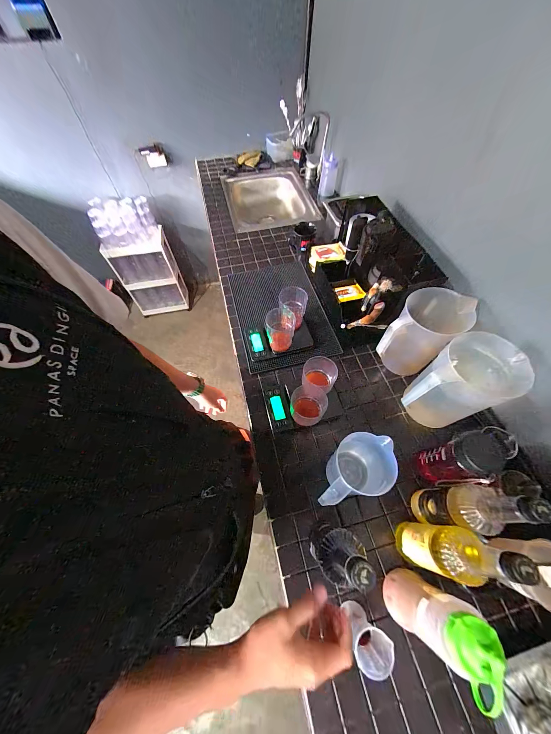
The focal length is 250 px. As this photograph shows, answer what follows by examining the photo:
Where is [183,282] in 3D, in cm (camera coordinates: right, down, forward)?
(-71.6, -65.6, 191.6)

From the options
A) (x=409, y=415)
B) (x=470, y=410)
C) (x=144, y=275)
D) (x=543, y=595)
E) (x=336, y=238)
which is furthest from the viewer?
(x=144, y=275)

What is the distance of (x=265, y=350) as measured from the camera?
0.746m

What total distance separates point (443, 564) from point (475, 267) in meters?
1.300

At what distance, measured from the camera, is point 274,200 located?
59.13 inches

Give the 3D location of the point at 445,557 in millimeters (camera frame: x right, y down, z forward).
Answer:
(259, 291, 375)

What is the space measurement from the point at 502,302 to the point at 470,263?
9.00 inches

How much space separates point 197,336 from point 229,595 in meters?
1.771

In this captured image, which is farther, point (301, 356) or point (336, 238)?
point (336, 238)

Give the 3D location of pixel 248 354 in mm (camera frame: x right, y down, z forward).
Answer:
(-83, -38, 754)

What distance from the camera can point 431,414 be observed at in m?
0.607

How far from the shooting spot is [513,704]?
0.395m

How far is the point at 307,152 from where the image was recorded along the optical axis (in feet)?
4.433

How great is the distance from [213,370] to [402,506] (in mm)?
1383

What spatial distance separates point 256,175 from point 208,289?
3.383ft

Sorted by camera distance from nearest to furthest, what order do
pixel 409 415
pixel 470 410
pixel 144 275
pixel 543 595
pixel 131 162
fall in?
pixel 543 595
pixel 470 410
pixel 409 415
pixel 131 162
pixel 144 275

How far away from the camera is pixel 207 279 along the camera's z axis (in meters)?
2.294

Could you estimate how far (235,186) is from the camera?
1.362 metres

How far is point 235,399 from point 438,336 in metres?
1.286

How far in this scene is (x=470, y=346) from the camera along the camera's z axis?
1.768 ft

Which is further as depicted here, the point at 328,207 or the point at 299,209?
the point at 299,209

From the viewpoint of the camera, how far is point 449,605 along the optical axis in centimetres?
35.2

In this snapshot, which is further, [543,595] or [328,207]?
[328,207]
